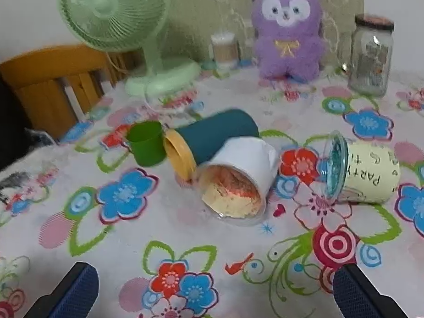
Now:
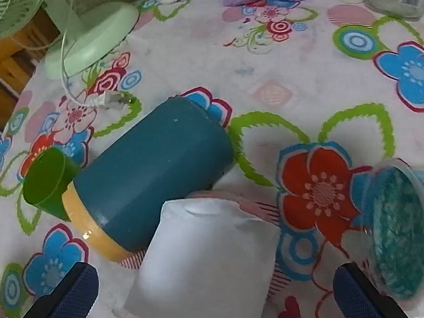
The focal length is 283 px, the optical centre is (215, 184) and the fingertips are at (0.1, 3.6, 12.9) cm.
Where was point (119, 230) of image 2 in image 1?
[197, 152]
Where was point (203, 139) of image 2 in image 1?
[247, 124]
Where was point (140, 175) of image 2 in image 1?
[213, 132]
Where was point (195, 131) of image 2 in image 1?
[243, 120]
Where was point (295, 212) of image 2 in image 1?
[286, 171]
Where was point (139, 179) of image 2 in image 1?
[212, 133]
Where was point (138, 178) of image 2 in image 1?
[212, 133]
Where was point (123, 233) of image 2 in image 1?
[199, 154]
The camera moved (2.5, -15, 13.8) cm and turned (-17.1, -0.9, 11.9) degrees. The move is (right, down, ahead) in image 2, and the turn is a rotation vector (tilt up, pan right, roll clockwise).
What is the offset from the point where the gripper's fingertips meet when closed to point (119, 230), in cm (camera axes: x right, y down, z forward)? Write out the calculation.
Match in image 1: (197, 152)
Lens distortion: small
Without the rotation = (197, 152) rotated by (17.1, 0.9, -11.9) degrees = (184, 66)
Shift in y = 66 - 230 = -164 px
Pixels from centre = 66 - 184 = -118 px
Depth = (focal length * move down - pixels from centre * move ahead) / shift = (283 * (-15) - (-118) * 13.8) / (-164) = (-4245 - (-1628.4)) / (-164) = -2616.6 / (-164) = 16.0 cm
Right of the camera ≈ -5.7 cm
Down from the camera ≈ 2.7 cm
Offset = (right, down, depth) - fingertips = (-5.7, 2.7, 16.0) - (0.1, 3.6, 12.9) = (-5.8, -0.9, 3.1) cm
Would closing now pinch that exact spot? no
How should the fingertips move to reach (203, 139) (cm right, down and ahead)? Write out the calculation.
Match in image 1: (247, 124)
Lens distortion: small
Without the rotation = (247, 124) rotated by (17.1, 0.9, -11.9) degrees = (231, 20)
Shift in y = 20 - 139 = -119 px
Pixels from centre = 20 - 184 = -164 px
Depth = (focal length * move down - pixels from centre * move ahead) / shift = (283 * (-15) - (-164) * 13.8) / (-119) = (-4245 - (-2263.2)) / (-119) = -1981.8 / (-119) = 16.7 cm
Right of the camera = (x - centre x) * depth / focal length = (203 - 215) * 16.7 / 283 = -0.7 cm
Down from the camera = (y - centre y) * depth / focal length = (139 - 184) * 16.7 / 283 = -2.7 cm
Offset = (right, down, depth) - fingertips = (-0.7, -2.7, 16.7) - (0.1, 3.6, 12.9) = (-0.8, -6.3, 3.8) cm
Would closing now pinch that exact spot? no
